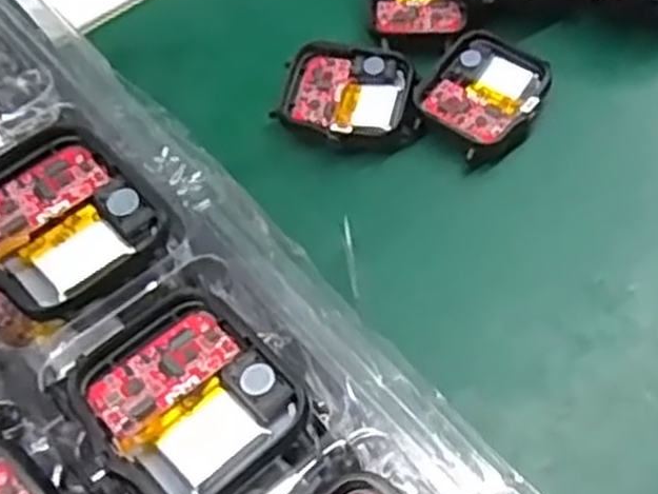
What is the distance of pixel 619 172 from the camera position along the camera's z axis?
10.58 inches

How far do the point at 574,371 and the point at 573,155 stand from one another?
7.9cm

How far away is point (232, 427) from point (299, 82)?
0.156m

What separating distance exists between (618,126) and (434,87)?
0.066m

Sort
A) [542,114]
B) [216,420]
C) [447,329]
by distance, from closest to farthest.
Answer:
[216,420], [447,329], [542,114]

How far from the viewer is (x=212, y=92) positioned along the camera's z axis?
0.304 meters

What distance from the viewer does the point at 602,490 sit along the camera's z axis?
0.220 metres

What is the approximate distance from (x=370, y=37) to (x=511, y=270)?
0.101m

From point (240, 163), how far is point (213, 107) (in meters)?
0.025

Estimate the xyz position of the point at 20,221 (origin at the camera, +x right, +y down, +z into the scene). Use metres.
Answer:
(-0.068, -0.005, 0.200)

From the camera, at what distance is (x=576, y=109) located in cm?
28.2

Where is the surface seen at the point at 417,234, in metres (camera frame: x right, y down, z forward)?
(0.031, -0.004, 0.269)

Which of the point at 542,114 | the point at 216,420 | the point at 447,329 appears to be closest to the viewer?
the point at 216,420

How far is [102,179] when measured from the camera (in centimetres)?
20.3

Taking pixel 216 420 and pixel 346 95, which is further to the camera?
pixel 346 95

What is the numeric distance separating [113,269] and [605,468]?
0.473 feet

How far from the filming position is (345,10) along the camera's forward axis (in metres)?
0.308

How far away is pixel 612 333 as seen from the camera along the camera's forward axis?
24.2 centimetres

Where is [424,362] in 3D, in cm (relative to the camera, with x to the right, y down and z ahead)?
(3.0, 3.5, 24.4)

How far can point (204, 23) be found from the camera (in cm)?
32.1

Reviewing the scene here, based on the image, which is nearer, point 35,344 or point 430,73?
point 35,344

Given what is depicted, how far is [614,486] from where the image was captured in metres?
0.220
